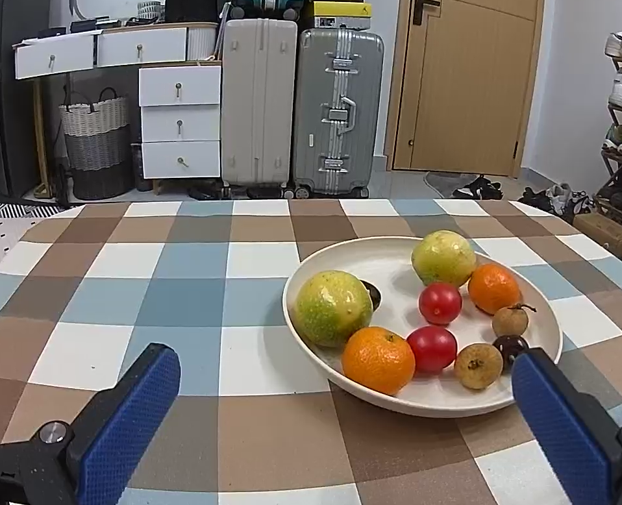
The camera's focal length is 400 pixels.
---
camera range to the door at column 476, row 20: 2.30 m
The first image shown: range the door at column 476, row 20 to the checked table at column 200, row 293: 2.84 m
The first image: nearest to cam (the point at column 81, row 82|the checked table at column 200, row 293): The checked table at column 200, row 293
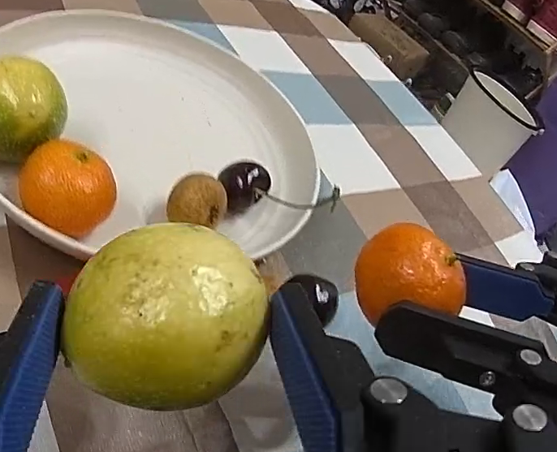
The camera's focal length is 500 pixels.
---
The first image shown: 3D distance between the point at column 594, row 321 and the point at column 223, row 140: 2.02 m
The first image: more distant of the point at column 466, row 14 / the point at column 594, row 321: The point at column 466, row 14
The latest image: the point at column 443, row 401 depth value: 0.29 m
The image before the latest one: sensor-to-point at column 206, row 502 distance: 0.18 m
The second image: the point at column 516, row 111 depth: 1.49 m
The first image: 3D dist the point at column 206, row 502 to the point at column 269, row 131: 2.05 m
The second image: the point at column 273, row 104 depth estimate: 0.36 m
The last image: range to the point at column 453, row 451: 0.08 m
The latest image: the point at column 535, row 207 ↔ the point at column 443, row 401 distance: 1.51 m
